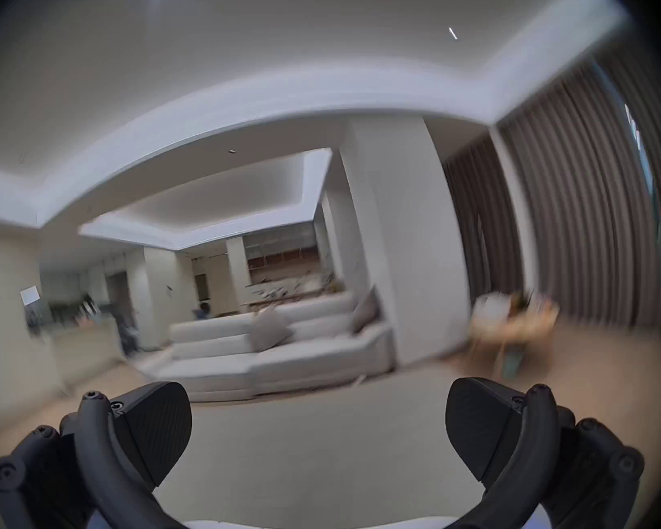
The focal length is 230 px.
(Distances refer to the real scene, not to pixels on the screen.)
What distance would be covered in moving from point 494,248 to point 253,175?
3777 millimetres

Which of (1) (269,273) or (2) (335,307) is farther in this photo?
(1) (269,273)

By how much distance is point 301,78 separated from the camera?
1.573m

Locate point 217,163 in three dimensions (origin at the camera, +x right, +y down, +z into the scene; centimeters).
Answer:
(-116.0, -107.0, 205.6)

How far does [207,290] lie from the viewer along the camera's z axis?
17.144ft

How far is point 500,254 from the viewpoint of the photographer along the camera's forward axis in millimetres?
2765

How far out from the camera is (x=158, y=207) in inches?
123.32

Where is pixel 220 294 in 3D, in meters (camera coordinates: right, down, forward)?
(-2.735, 0.750, 5.264)

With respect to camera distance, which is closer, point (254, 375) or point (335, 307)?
point (254, 375)

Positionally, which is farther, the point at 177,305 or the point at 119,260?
the point at 177,305

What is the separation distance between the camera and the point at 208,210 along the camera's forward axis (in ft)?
13.536

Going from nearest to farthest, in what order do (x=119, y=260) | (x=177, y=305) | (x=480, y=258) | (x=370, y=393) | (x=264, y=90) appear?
(x=370, y=393), (x=264, y=90), (x=480, y=258), (x=119, y=260), (x=177, y=305)

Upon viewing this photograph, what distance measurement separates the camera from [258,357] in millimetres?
2080

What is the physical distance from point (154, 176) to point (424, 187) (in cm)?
269.0

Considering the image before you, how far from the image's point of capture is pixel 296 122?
1.765m

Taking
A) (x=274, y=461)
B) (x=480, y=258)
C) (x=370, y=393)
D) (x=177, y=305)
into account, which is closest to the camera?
(x=274, y=461)

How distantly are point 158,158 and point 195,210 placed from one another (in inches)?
100.62

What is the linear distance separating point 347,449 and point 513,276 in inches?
127.06

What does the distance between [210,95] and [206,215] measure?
3.376m

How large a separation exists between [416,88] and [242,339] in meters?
3.380

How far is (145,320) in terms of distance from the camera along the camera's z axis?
3.892 metres

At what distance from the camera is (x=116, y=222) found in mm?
2883

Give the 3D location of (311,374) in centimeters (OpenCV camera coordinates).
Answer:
(-16.1, 99.0, 191.8)
